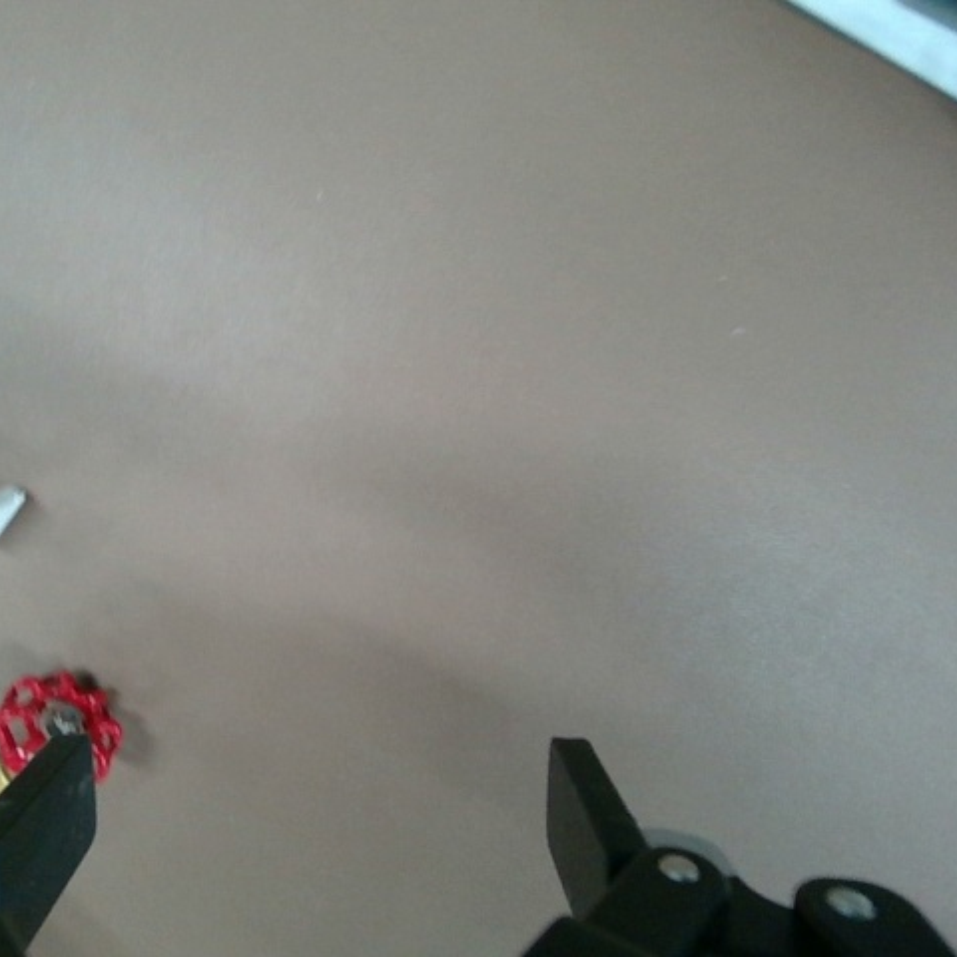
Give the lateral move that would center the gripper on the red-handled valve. Left 11.7 cm.
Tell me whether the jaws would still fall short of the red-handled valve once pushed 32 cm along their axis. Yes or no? No.
